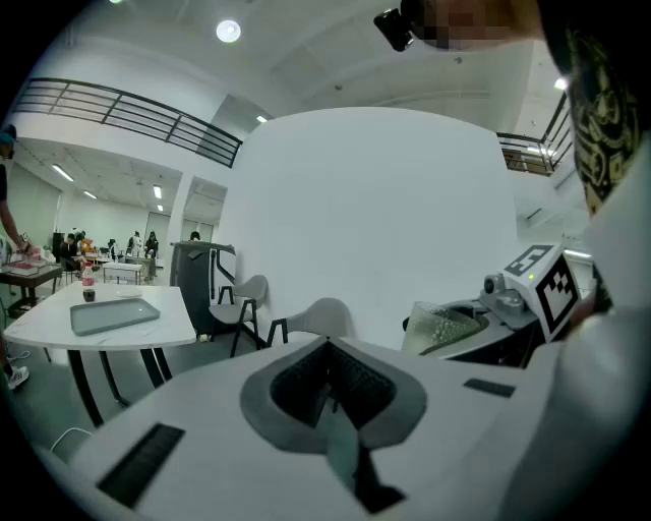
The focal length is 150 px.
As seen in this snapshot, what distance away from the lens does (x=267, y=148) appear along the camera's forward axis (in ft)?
6.562

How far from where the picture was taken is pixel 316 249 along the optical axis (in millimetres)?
1234

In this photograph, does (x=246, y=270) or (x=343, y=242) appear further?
(x=246, y=270)

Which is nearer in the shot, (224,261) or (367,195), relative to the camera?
(367,195)

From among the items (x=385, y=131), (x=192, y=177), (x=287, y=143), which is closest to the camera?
(x=385, y=131)

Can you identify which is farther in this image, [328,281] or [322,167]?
[322,167]

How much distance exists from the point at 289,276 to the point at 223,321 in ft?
2.300

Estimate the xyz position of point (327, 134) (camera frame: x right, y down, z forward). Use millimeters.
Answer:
(11, -1305, 1315)

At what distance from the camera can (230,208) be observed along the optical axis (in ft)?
8.046

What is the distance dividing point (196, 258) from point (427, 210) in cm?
205.6

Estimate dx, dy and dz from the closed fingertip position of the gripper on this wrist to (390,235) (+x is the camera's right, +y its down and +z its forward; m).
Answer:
(0.396, -0.217, 0.808)

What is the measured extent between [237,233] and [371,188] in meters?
2.000

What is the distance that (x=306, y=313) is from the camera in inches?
42.87

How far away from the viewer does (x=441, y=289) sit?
72.0 centimetres

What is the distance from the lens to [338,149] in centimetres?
121.7

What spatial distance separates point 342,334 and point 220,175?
12.009 ft

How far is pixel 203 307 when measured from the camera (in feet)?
4.610

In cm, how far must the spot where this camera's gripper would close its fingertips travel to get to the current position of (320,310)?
99.0

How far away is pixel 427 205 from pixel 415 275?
0.432m

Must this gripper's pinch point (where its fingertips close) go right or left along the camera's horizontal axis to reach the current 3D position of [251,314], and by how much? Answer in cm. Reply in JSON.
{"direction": "left", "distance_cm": 71.1}

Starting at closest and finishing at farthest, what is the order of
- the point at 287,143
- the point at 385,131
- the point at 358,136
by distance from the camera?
the point at 385,131
the point at 358,136
the point at 287,143

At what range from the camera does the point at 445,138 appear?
2.352ft

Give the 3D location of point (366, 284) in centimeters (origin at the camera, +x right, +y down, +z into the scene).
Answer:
(26.5, 15.0, 97.4)

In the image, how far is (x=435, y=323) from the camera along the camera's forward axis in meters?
0.124

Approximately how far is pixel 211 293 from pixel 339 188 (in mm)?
1719

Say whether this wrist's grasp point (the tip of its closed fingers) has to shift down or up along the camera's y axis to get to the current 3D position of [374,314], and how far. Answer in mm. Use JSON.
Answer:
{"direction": "down", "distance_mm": 288}

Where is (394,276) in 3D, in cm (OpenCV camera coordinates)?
(41.3, 9.0, 88.1)
